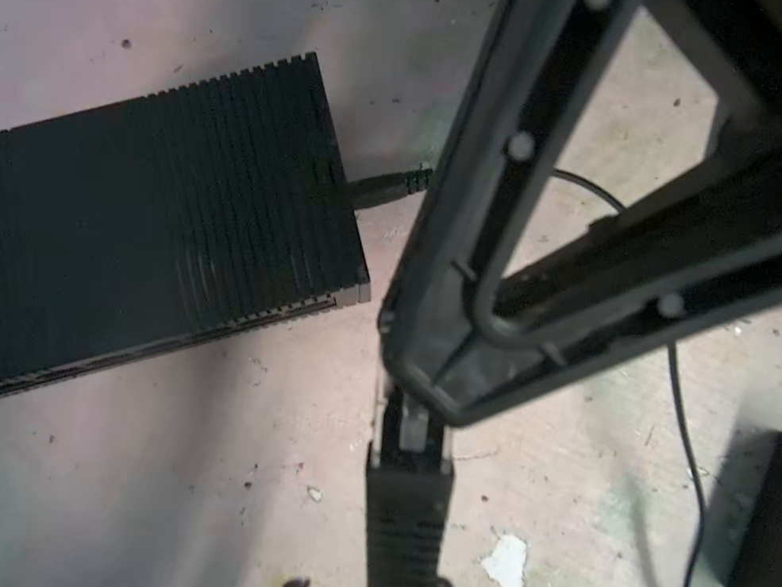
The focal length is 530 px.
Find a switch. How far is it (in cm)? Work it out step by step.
Position in the image: (88, 235)
Opposite edges: (61, 116), (120, 364)
Size in pixels = sqrt((120 - 61)**2 + (364 - 116)**2) = 255 px
Physical size ~ 6.8 cm
Distance = focal length * physical size / size in pixels = 530 * 6.8 / 255 = 14.1 cm
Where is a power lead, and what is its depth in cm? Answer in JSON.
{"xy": [385, 185], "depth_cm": 16.2}
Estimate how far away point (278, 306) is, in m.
0.143
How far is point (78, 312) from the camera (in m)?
0.142
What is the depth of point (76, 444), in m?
0.162
